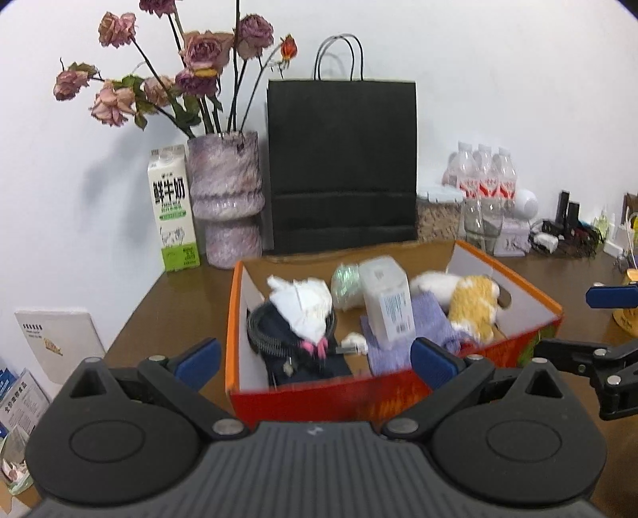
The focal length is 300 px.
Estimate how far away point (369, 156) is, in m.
0.47
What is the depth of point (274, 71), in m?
0.49
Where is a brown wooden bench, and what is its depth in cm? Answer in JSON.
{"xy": [168, 303], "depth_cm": 42.2}
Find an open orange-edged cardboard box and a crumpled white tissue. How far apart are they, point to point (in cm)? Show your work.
Open orange-edged cardboard box: pixel (319, 395), depth ≈ 18.7 cm
Crumpled white tissue: pixel (305, 309), depth ≈ 26.3 cm
Gap in the image plane ≈ 5.0 cm
Depth gap = 26.3 − 18.7 = 7.6 cm
Distance = √(gap in the image plane² + depth gap²) = √(5.0² + 7.6²) = 9.1 cm
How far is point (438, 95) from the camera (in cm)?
52.8
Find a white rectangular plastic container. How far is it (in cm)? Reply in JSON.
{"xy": [387, 305], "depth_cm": 27.8}
